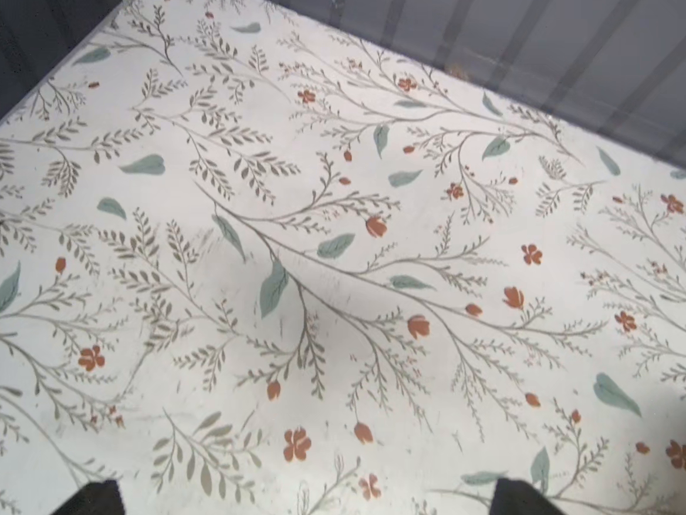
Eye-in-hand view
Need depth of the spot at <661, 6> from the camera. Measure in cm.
Looks like 33.1 centimetres.

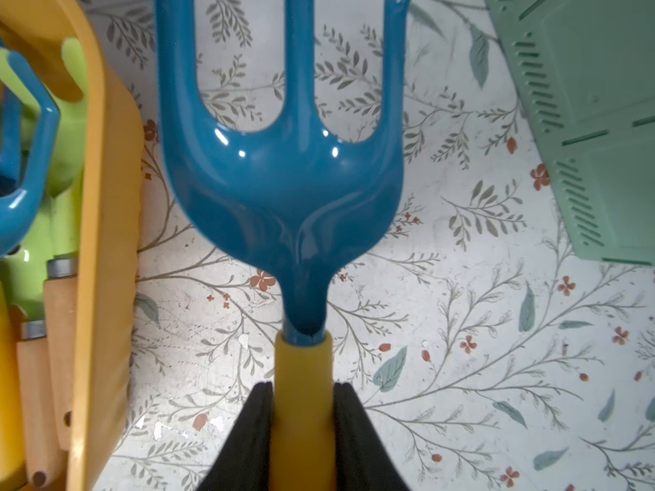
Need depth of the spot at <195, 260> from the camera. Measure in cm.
Looks like 16.9 centimetres.

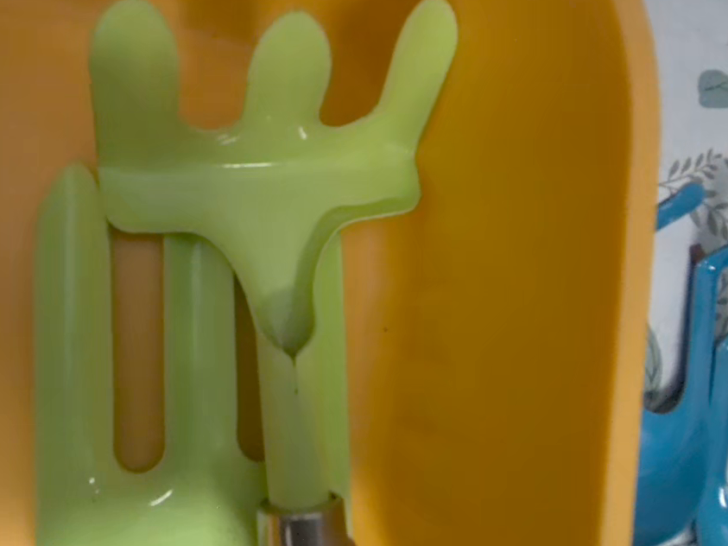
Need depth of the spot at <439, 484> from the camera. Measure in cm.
Looks like 12.7 centimetres.

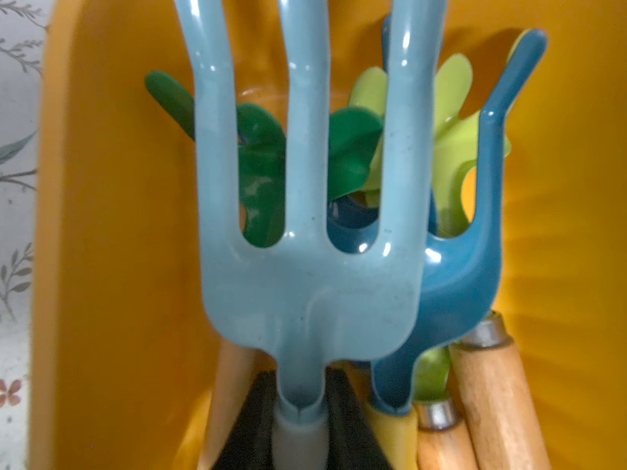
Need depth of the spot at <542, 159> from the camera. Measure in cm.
Looks like 11.1 centimetres.

